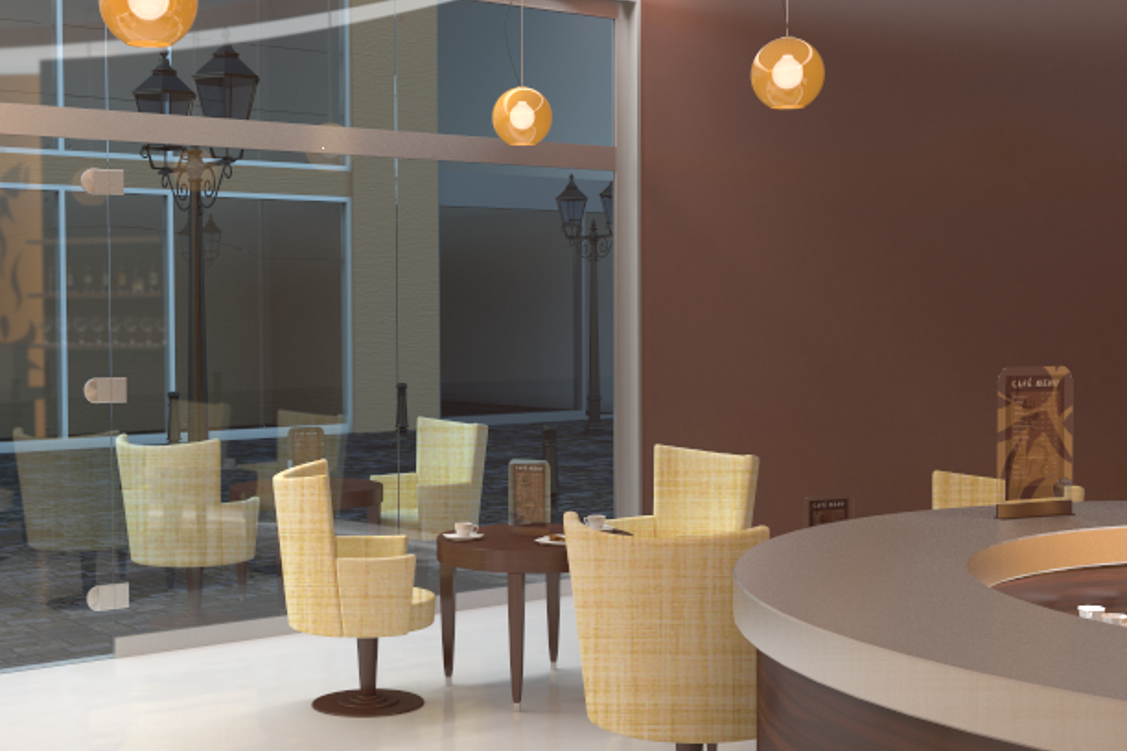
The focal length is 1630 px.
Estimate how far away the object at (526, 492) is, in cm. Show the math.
Endpoints: (526, 459), (528, 526)
Actual size ≈ 29.6 cm
Size in pixels = √((528 - 526)² + (526 - 459)²) = 67 px
Distance from the camera = focal length × actual size / size in pixels = 1630 × 29.6 / 67 = 720.1 cm
